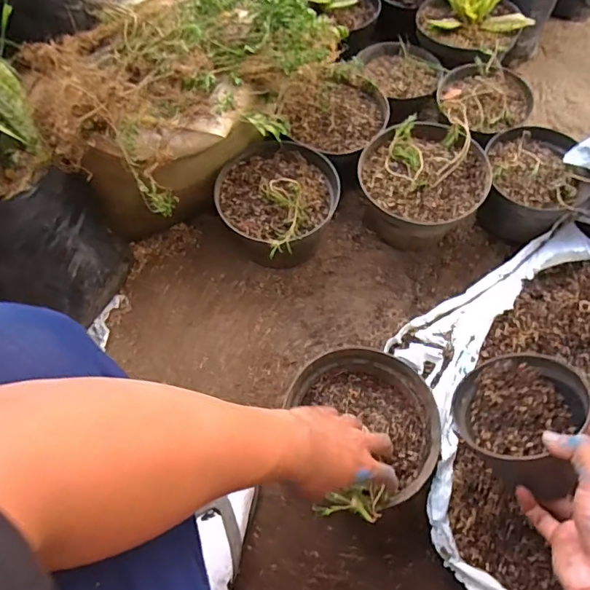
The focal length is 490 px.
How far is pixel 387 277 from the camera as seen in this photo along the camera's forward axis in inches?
30.03

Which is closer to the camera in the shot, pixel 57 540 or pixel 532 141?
pixel 57 540

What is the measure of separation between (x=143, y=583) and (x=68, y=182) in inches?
20.38

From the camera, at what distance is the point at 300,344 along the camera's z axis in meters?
0.723

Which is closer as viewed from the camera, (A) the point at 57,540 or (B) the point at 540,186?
(A) the point at 57,540

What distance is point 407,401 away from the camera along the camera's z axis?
60.1 centimetres

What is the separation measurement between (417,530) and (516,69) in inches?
33.12

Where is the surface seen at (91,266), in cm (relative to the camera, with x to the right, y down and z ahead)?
(-28.4, -4.0, 68.9)

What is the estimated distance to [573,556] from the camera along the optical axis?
373 millimetres

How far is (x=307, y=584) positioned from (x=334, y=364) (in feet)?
0.869

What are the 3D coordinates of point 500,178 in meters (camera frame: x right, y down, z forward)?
(0.294, -0.168, 0.707)

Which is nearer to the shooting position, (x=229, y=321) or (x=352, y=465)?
(x=352, y=465)

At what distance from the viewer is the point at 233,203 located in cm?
69.5

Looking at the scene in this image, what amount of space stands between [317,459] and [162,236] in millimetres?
531

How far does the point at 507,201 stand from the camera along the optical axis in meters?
0.689

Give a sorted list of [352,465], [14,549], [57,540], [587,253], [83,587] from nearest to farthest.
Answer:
1. [14,549]
2. [57,540]
3. [83,587]
4. [352,465]
5. [587,253]

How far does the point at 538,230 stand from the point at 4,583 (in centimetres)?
74.8

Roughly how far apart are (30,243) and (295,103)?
43.5 centimetres

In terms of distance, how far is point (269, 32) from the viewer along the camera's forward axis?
0.633 meters

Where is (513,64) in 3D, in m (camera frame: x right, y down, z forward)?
(0.417, -0.439, 0.939)

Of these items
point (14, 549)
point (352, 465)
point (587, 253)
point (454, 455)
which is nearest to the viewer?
point (14, 549)

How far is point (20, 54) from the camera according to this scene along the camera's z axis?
59.1cm

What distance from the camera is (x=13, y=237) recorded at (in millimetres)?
601
